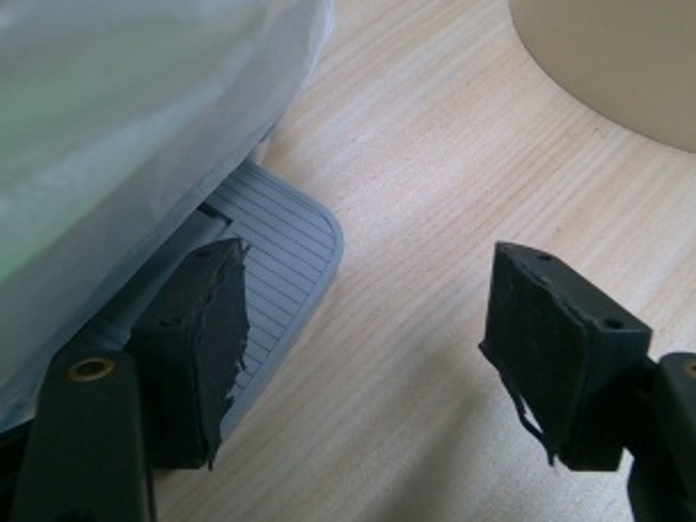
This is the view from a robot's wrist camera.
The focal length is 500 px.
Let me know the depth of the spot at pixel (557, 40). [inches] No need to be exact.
7 in
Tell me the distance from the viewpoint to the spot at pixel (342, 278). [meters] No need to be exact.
0.13 m
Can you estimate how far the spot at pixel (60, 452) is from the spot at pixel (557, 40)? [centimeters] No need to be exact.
19 cm
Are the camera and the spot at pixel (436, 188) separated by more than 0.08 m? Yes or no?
yes
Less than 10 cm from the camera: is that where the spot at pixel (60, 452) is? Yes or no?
yes
